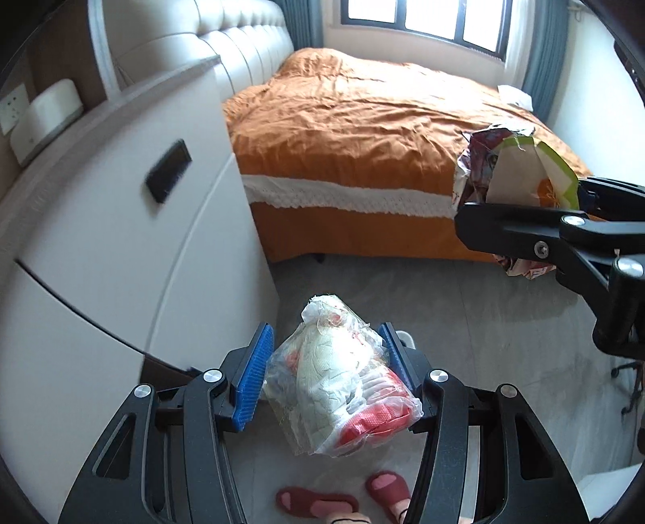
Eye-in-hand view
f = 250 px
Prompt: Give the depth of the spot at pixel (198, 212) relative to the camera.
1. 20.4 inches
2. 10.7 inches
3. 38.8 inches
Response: 2

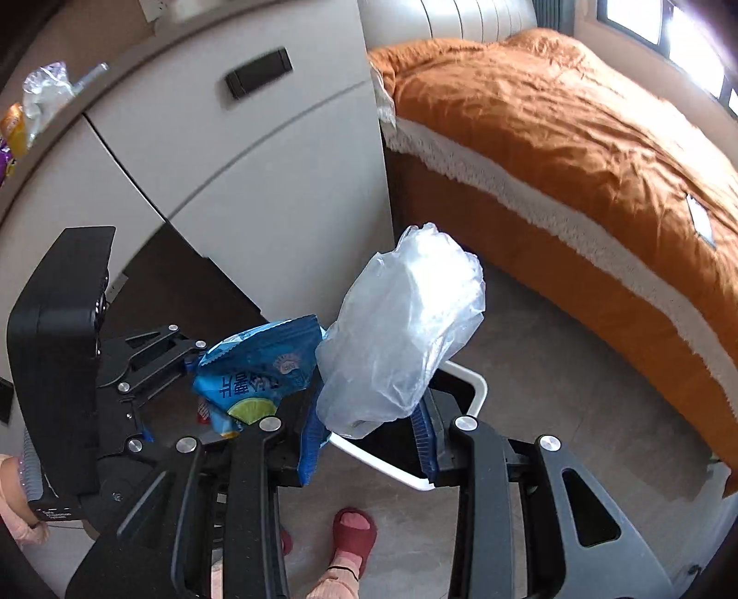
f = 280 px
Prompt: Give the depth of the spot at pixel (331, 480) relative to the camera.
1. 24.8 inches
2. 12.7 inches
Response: 1

